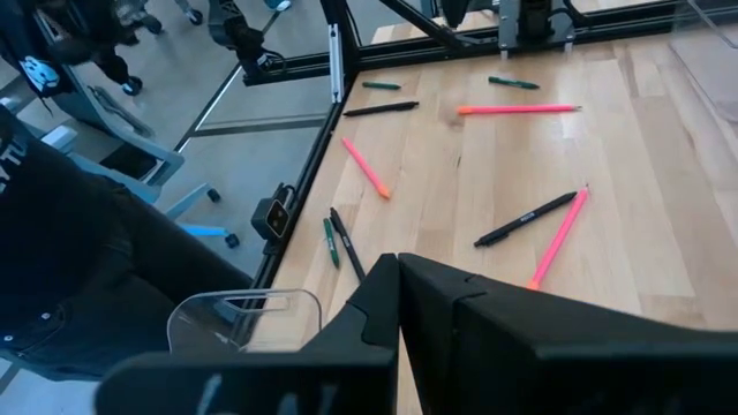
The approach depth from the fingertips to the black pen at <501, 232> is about 31.8 cm.
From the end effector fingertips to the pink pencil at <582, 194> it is 43.7 cm.
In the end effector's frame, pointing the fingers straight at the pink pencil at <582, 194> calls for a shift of 25.6 cm to the right and 9.5 cm down.
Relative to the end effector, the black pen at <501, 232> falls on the right.
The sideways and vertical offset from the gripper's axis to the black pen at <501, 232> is 15.0 cm to the right and 13.6 cm down.
